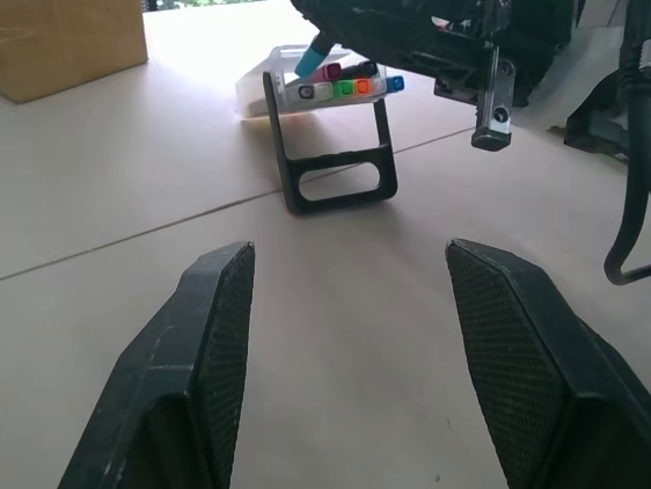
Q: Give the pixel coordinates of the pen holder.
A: (341, 160)
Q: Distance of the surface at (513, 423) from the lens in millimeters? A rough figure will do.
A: about 72mm
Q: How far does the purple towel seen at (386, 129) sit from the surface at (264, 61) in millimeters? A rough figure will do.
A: purple towel not found
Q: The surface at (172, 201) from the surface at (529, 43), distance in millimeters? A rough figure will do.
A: about 225mm
